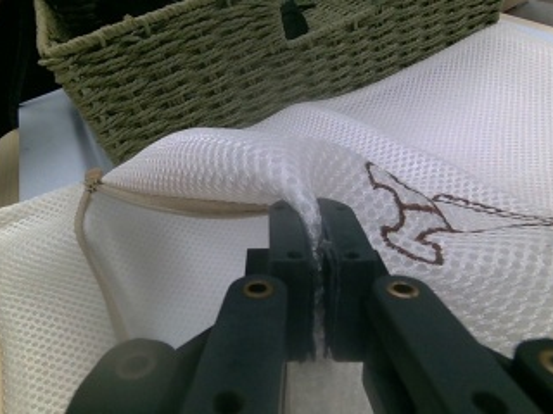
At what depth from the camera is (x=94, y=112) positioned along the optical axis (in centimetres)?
24.1

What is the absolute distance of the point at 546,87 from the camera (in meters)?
0.281

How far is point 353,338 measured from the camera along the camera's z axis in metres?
0.081

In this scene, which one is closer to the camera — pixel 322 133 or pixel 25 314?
pixel 25 314

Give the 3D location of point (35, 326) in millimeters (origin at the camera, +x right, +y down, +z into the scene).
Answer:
(-137, 68, 211)

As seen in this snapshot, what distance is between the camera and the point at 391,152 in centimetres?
25.0

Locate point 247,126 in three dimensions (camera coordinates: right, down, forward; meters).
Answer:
(-0.023, -0.064, 0.299)

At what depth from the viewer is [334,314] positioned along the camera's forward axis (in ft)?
0.269

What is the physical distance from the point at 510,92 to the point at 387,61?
0.098 metres

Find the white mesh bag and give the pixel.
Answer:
[515,145]

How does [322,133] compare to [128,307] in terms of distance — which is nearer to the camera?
[128,307]

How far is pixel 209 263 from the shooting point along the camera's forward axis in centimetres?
22.3

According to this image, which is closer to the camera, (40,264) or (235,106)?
(40,264)

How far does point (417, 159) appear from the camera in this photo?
24.3cm

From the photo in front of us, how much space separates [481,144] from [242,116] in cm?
17.3

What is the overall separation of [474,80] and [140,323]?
1.001 feet

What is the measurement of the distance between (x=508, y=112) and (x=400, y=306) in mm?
268

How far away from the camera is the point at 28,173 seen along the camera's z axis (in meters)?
0.349
